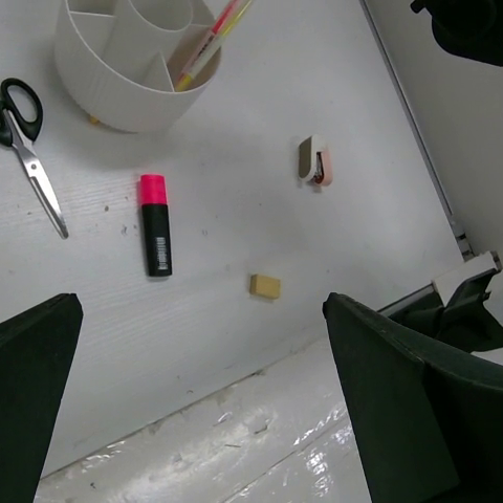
lateral gap from the fingertips to the round white organiser seen at (139, 102) - left: 0.063 meters
tool tip to the pink-capped highlighter seen at (151, 186) - 0.287 meters
approach-axis distance from the jaw tips to the round white organiser seen at (139, 102) - 0.253 meters
